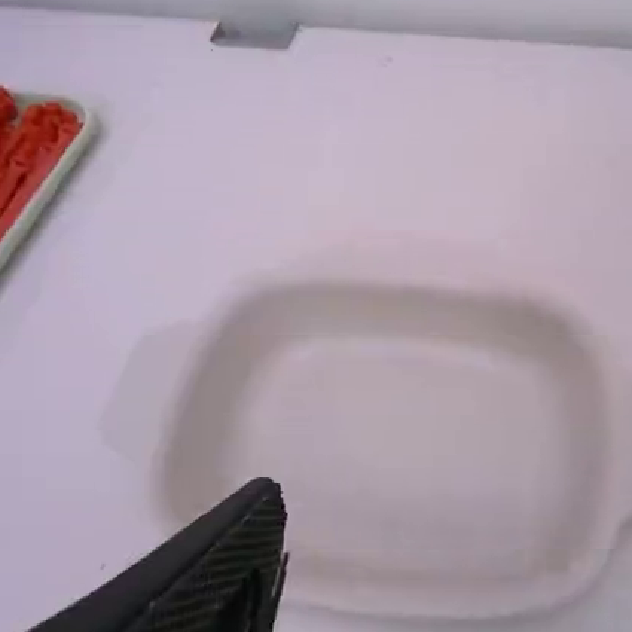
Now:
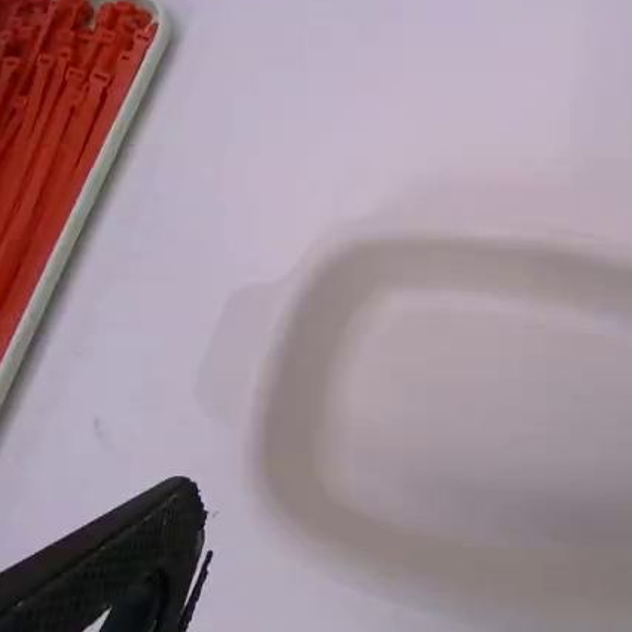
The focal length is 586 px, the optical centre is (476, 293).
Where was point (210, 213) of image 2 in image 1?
[123, 279]
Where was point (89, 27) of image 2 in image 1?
[14, 123]
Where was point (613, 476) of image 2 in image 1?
[504, 488]
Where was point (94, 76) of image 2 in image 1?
[14, 162]
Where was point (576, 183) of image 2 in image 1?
[462, 248]
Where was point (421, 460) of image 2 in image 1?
[324, 488]
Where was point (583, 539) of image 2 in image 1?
[479, 547]
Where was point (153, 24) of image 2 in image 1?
[79, 121]
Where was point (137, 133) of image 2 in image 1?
[53, 211]
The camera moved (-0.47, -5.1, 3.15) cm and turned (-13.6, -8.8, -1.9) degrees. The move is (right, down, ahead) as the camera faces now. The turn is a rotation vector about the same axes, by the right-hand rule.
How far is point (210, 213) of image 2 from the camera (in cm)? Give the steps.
Match in image 1: (123, 279)
Lens distortion: small
With the camera's turn undone = (123, 279) rotated by (13.6, 8.8, 1.9) degrees = (229, 133)
Disparity in y = 133 - 213 = -80 px
Pixels from centre = 133 - 293 = -160 px
Depth = (focal length × move down - pixels from centre × move ahead) / disparity = (586 × (-5.1) - (-160) × 3.15) / (-80) = (-2988.6 - (-504)) / (-80) = -2484.6 / (-80) = 31.1 cm
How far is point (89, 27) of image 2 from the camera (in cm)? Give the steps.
Match in image 1: (14, 123)
Lens distortion: too large to triangulate
Depth ≈ 35.6 cm
